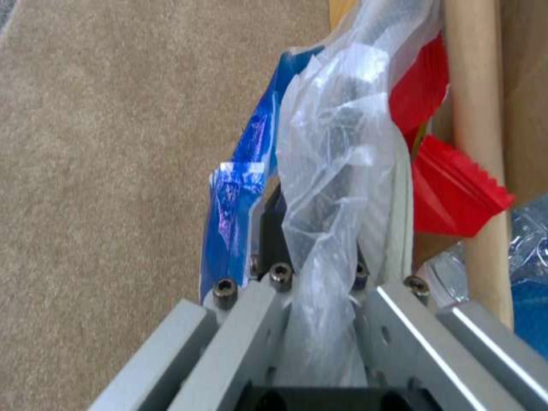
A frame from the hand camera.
Q1. is point x=36, y=101 further away than 30 inches from cam
Yes or no?
A1. no

Q2. Report the depth value at point x=254, y=44. In inches, please.
A2. Looks like 20.8 inches.

Q3. Tell me the distance from the viewpoint to point x=176, y=260. In inches, please.
A3. 14.8 inches from the camera.

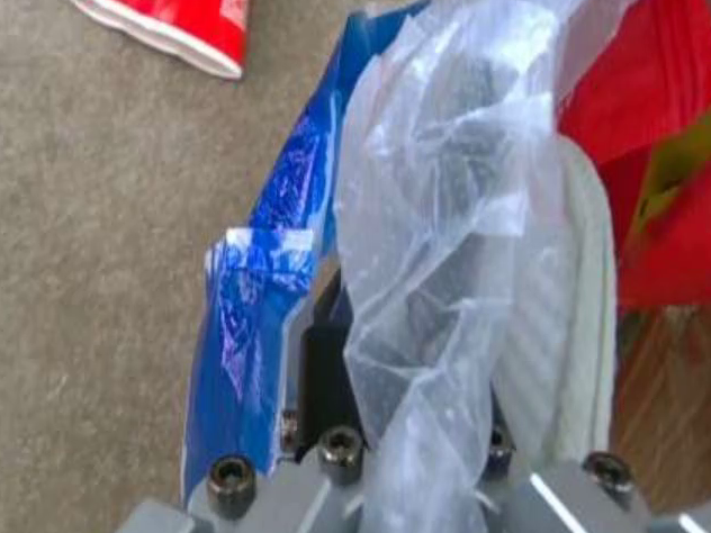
Q4. is point x=141, y=106 further away than 44 inches from cam
Yes or no?
A4. no

Q5. Report the depth value at point x=619, y=88. In inches, please.
A5. Looks like 4.7 inches.

Q6. Tell me the distance from the viewpoint to point x=593, y=235. In inches, please.
A6. 4.1 inches from the camera.

